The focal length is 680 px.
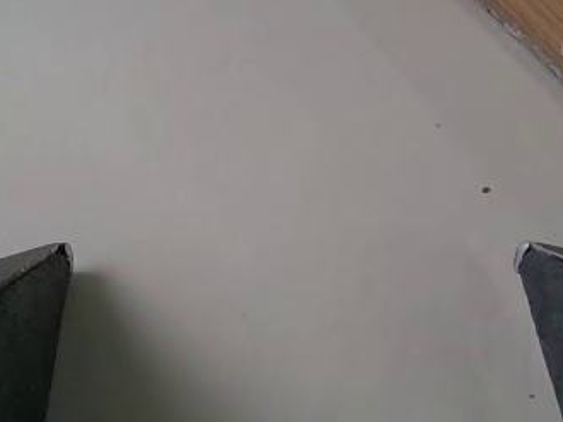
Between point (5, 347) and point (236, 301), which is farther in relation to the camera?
point (236, 301)

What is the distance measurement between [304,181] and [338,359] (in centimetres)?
3.3

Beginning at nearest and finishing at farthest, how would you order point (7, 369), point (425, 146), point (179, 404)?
point (7, 369)
point (179, 404)
point (425, 146)

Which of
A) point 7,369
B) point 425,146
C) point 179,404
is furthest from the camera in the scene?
point 425,146

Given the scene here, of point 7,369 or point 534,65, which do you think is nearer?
point 7,369

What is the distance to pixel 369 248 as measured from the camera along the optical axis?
0.113 metres

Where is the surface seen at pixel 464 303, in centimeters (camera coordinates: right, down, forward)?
(2.9, 1.5, 10.9)

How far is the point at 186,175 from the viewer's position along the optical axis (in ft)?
0.385

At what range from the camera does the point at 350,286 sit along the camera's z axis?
109 millimetres

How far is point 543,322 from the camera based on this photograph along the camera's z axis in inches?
3.78

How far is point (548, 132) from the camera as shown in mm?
135

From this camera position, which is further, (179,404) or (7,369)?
(179,404)

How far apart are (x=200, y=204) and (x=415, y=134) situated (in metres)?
0.044

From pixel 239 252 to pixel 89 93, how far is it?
44mm

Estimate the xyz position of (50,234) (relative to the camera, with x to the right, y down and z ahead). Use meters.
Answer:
(-0.038, 0.004, 0.108)

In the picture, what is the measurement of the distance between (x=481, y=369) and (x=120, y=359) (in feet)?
0.178

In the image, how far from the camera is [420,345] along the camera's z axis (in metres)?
0.104

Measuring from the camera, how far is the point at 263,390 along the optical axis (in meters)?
0.097

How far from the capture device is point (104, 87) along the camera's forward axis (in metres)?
0.126

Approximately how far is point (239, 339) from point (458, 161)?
5.5 centimetres

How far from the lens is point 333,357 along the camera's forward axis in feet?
0.332

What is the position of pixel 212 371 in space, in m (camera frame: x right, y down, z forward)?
(-0.010, 0.024, 0.098)

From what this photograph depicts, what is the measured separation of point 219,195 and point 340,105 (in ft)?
0.106
